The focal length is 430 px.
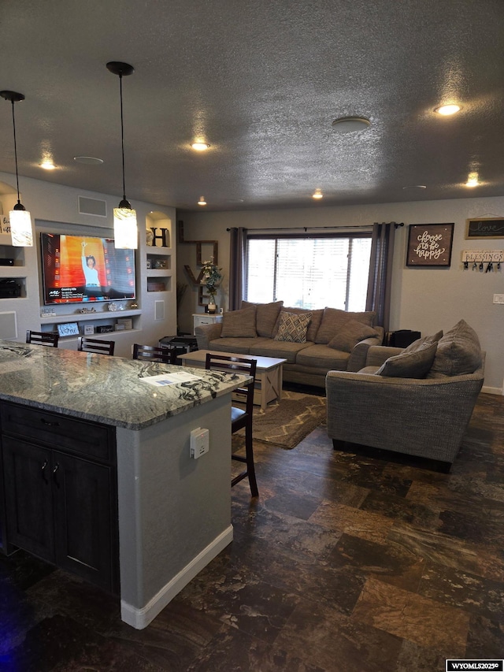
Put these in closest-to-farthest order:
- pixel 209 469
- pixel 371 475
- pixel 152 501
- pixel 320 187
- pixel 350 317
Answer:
pixel 152 501, pixel 209 469, pixel 371 475, pixel 320 187, pixel 350 317

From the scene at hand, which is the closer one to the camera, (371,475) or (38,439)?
(38,439)

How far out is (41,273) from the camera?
17.9 ft

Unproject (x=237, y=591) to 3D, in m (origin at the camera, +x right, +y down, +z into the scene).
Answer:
(-0.07, 1.23, 2.07)

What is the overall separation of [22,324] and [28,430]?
357 cm

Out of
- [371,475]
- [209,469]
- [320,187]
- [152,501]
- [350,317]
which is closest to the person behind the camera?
[152,501]

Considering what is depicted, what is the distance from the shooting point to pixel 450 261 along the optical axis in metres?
5.80

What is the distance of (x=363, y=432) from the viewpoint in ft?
11.8

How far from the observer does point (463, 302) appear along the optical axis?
18.9 feet

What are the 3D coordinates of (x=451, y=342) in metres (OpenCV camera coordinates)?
(1.60, 0.05, 3.43)

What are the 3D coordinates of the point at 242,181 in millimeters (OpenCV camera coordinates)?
(-104, -1766, 4898)

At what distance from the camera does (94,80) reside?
7.46ft

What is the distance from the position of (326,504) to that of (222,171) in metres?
3.31

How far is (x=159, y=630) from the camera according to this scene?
1.83m

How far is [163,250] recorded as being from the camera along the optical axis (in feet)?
24.0

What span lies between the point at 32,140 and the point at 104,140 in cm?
59

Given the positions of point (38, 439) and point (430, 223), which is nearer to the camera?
point (38, 439)

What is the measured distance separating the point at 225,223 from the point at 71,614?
6.56 m

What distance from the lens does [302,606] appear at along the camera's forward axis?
1979 mm

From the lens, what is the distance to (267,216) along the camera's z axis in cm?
715

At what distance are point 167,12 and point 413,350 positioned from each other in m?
3.14

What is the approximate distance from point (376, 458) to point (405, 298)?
3.23 meters
